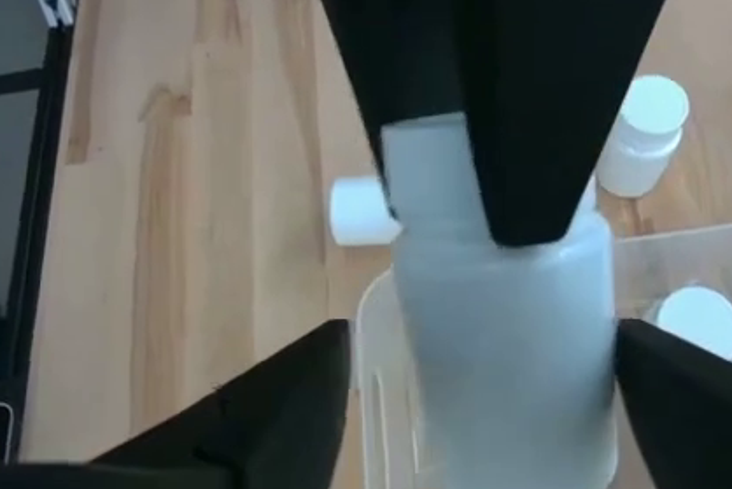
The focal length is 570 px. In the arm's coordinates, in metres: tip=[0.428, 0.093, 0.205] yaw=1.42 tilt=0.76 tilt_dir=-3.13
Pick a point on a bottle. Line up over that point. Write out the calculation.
Bottle: pixel (510, 323)
Where the gripper would land: (498, 349)
Gap right in the image ≈ 0.004 m
Gap up in the image ≈ -0.004 m
Image right, in the arm's axes = (cos(yaw), sin(yaw)) = (cos(1.42), sin(1.42)) = (0.150, 0.989)
Image up, in the arm's axes = (-sin(yaw), cos(yaw)) = (-0.989, 0.150)
Move = gap right · image right + gap up · image up = 0.004 · (0.150, 0.989) + (-0.004) · (-0.989, 0.150) = (0.005, 0.003) m
Target = tip + move = (0.428, 0.093) + (0.005, 0.003) = (0.433, 0.096) m
Length of the move = √(0.005² + 0.003²) = 0.006 m
Lined up before the move (within 0.02 m)? 0.006 < 0.02, so yes
